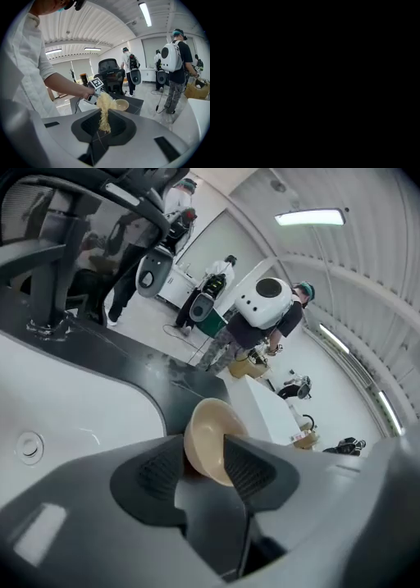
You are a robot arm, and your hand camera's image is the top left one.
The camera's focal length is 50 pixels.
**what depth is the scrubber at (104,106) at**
0.11 m or so.

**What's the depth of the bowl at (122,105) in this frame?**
Roughly 0.35 m.

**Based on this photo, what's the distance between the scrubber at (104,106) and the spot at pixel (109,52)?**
Best guess: 4.58 m.

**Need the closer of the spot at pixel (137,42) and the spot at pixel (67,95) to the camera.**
The spot at pixel (137,42) is in front.

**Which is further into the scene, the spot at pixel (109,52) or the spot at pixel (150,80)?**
The spot at pixel (109,52) lies farther out.

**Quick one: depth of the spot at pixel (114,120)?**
Approximately 0.08 m.

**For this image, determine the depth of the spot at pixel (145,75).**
I'd estimate 2.20 m.

